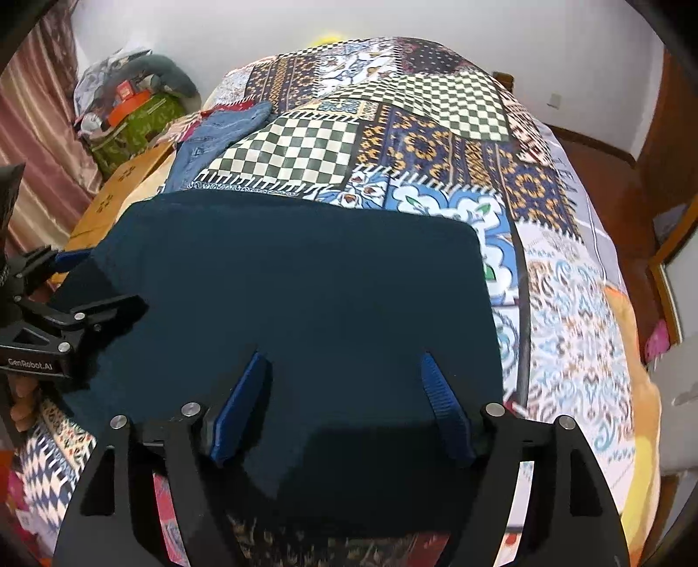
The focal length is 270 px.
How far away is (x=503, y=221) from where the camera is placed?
8.53 inches

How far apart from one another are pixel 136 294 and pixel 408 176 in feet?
0.871

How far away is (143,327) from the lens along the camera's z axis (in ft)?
0.423

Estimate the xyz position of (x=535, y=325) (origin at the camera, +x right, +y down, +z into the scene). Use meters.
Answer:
(0.145, 0.027, 0.162)

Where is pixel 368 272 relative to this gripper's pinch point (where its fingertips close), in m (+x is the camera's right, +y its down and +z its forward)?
(0.014, -0.046, 0.021)

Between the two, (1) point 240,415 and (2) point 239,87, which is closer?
(1) point 240,415

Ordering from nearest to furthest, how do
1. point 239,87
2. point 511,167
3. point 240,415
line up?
point 240,415 → point 511,167 → point 239,87

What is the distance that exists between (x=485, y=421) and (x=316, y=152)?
28.6 centimetres

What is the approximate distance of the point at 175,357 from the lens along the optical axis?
12.4cm

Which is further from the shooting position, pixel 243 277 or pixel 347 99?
pixel 347 99

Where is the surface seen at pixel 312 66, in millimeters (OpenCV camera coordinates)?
(-70, -549, 493)

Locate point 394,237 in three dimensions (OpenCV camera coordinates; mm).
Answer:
(33, -32, 161)

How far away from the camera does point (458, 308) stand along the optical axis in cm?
13.8

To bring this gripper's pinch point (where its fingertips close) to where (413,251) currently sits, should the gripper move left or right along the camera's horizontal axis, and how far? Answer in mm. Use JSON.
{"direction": "right", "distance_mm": 42}

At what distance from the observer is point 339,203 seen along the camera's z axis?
24.2cm

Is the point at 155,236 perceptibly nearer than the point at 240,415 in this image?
No

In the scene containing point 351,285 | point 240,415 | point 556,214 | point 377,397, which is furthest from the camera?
point 556,214

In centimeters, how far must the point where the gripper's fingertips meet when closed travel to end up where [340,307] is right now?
3.0

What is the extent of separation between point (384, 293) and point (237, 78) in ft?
2.452

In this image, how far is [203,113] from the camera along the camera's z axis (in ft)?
1.667

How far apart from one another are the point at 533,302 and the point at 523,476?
0.128 meters

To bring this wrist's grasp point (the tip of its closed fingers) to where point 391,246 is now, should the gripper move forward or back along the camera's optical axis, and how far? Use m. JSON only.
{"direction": "forward", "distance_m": 0.028}

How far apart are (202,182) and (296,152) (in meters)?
0.115

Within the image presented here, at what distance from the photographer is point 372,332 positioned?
135 millimetres

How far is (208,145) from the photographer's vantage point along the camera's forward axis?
40.0 cm

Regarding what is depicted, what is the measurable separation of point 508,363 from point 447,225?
0.354 feet

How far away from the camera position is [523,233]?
20.6 centimetres
